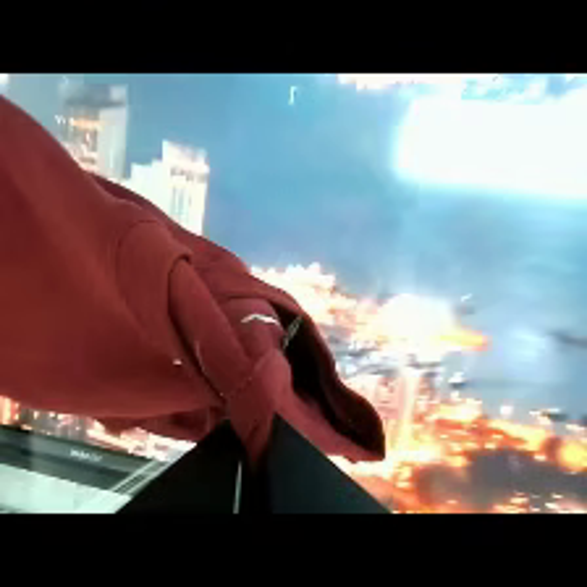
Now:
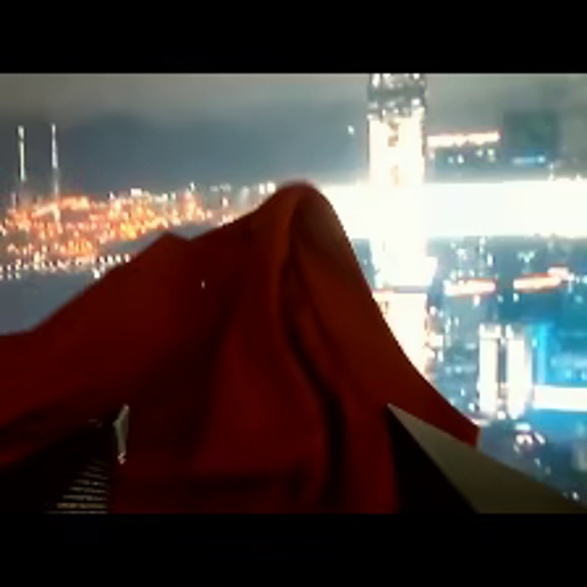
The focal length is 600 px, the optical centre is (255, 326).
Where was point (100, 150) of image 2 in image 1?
out of view
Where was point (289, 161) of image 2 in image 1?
out of view
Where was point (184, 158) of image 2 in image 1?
out of view
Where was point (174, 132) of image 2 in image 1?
out of view
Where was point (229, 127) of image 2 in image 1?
out of view
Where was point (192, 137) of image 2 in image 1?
out of view
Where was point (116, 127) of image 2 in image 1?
out of view
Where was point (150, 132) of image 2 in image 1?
out of view
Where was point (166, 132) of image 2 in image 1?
out of view
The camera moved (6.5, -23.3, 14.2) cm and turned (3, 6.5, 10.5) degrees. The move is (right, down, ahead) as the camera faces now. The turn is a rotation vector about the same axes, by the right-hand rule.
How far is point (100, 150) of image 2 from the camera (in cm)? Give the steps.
Match in image 1: out of view, so can't triangulate
Depth by eye ~ 33.1 cm
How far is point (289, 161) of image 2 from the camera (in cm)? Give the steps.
Match in image 1: out of view, so can't triangulate
Depth by eye ~ 31.5 cm
